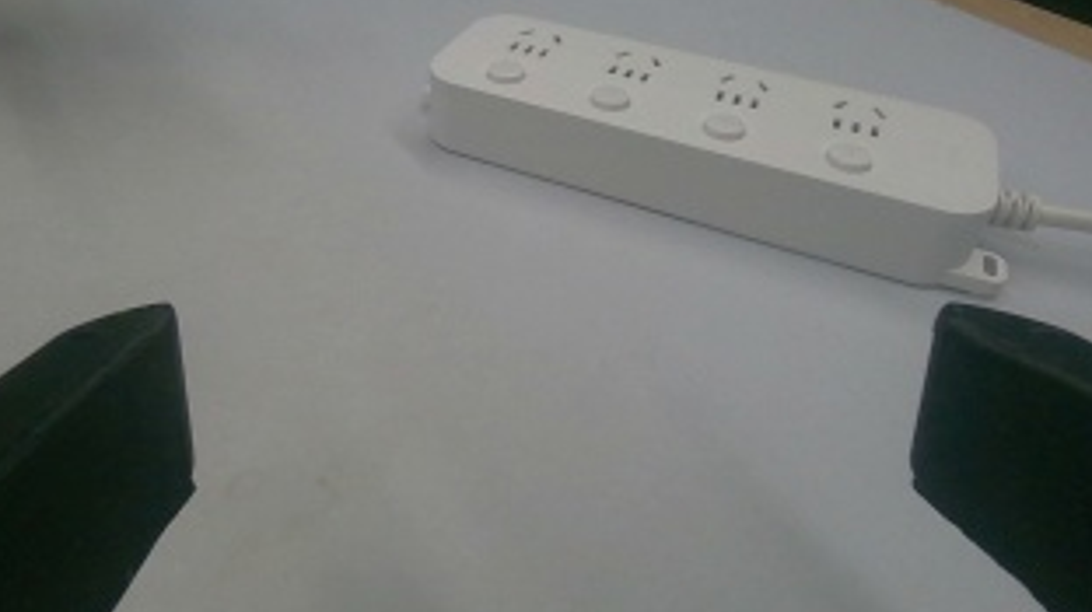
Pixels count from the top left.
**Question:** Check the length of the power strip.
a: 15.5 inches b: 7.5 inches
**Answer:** b

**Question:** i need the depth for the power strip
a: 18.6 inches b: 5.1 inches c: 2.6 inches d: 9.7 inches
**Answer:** d

